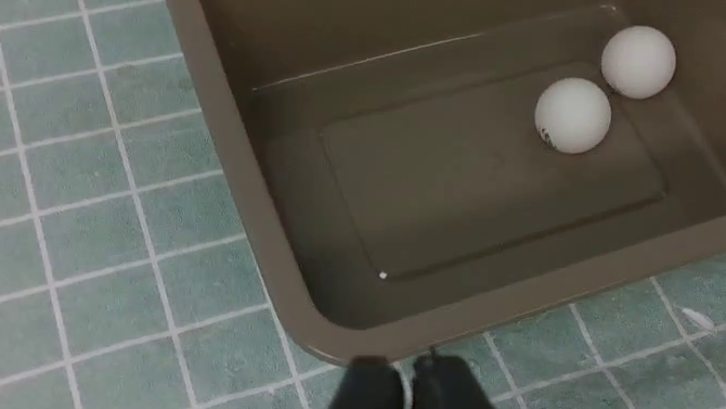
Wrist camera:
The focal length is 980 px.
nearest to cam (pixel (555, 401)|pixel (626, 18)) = pixel (555, 401)
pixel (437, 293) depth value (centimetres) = 48.9
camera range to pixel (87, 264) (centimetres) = 48.0
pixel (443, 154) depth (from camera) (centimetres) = 53.2
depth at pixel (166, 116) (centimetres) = 52.7
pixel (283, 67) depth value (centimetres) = 53.8
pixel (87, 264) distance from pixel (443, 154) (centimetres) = 19.4
